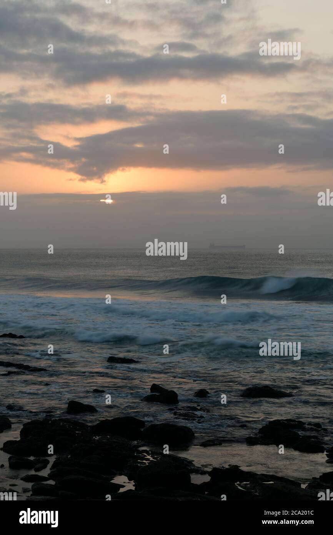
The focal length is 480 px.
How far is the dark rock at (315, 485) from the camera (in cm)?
811.7
